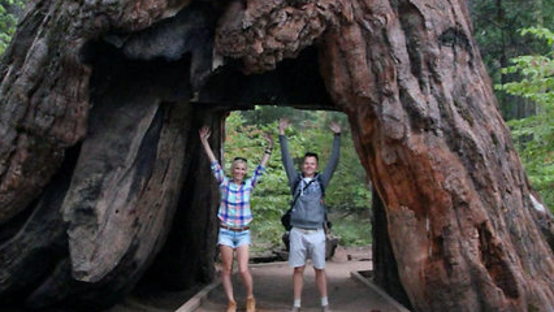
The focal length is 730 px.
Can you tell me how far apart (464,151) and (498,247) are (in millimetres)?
1175

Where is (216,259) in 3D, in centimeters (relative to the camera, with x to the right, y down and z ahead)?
(-140, 238, 1683)

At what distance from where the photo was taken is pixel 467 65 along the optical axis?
369 inches

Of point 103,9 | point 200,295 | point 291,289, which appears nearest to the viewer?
point 103,9

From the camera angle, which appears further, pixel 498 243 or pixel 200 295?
pixel 200 295

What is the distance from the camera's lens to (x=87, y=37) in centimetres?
831

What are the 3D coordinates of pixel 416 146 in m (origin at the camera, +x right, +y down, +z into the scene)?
(1.62, -0.11, 8.58)

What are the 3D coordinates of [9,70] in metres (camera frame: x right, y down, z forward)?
(-3.32, -1.06, 8.98)

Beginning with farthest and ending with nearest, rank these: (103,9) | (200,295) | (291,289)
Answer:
(291,289)
(200,295)
(103,9)

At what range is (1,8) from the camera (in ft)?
45.2

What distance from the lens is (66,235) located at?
9.04 meters

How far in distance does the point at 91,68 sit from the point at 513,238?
212 inches

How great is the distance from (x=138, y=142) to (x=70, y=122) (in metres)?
0.90

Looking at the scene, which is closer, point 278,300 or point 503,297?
point 503,297

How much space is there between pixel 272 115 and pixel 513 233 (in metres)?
16.3

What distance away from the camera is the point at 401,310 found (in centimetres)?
953

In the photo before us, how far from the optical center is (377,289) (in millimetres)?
11472

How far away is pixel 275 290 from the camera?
11887 millimetres

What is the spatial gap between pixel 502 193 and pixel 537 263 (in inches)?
36.1

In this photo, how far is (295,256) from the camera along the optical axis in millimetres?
9394

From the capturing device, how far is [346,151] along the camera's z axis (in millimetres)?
22821

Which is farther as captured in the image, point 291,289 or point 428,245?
point 291,289

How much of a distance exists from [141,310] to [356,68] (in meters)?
4.63
